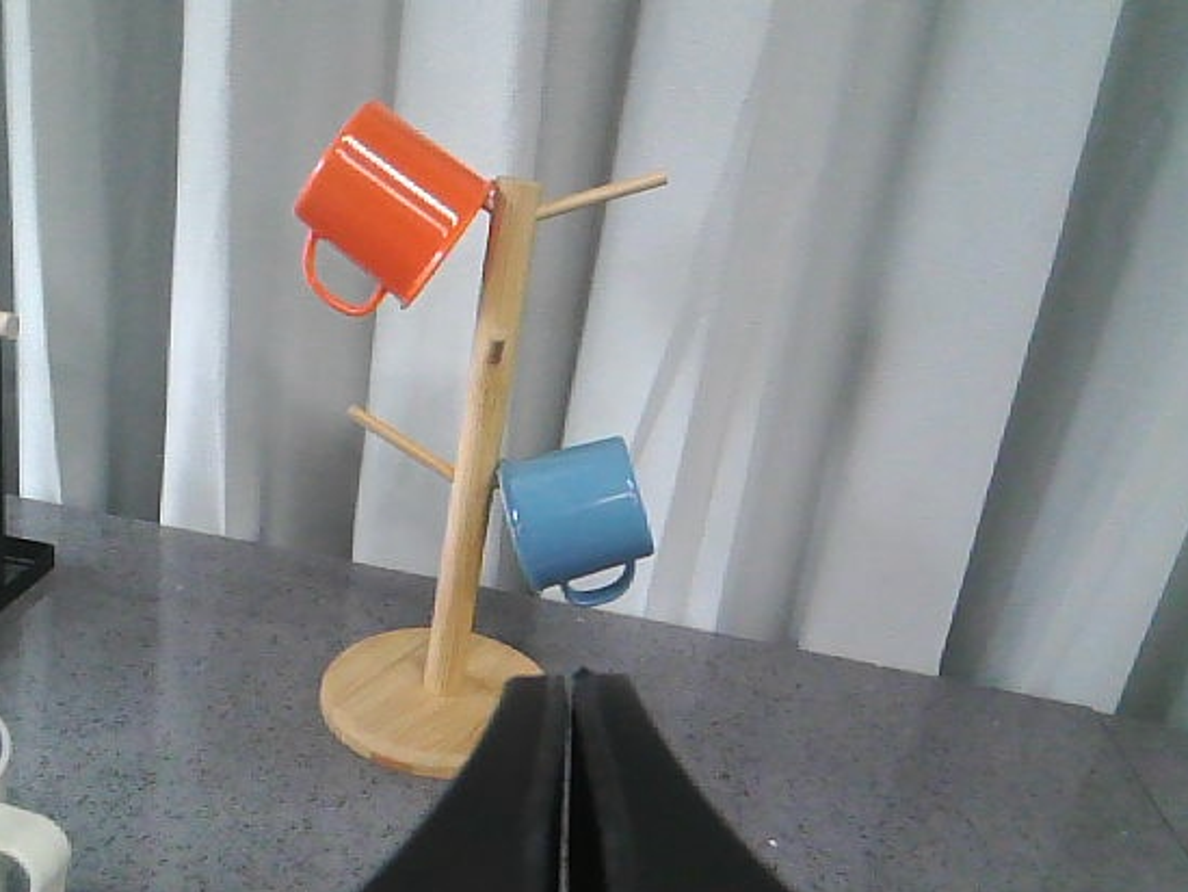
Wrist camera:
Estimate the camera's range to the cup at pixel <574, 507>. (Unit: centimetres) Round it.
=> 53
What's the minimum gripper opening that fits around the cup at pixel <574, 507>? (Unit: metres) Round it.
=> 0.07
